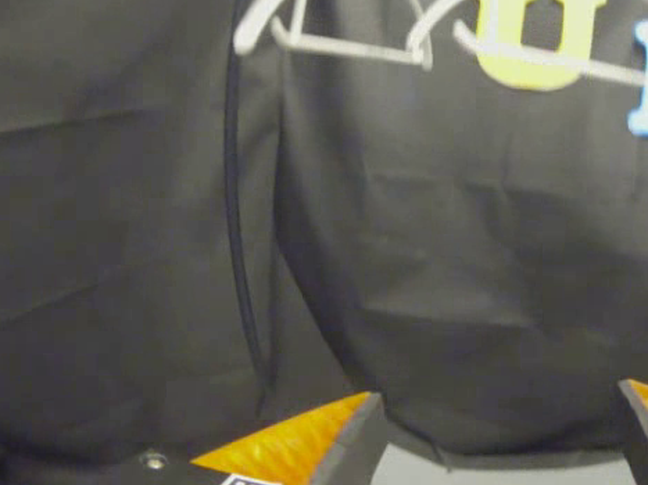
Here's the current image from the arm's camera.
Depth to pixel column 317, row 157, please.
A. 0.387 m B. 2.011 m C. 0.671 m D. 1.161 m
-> D. 1.161 m
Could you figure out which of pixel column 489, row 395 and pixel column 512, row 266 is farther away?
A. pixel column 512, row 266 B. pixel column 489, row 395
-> B. pixel column 489, row 395
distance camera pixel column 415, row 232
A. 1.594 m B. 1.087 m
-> B. 1.087 m
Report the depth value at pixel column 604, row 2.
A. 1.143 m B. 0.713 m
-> B. 0.713 m
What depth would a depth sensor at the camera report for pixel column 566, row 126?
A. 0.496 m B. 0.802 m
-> B. 0.802 m
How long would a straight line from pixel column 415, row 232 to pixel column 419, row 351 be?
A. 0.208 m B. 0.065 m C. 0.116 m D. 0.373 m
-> D. 0.373 m
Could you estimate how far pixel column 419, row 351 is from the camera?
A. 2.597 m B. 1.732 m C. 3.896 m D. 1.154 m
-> D. 1.154 m
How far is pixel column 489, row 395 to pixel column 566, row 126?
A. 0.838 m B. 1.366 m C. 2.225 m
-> A. 0.838 m
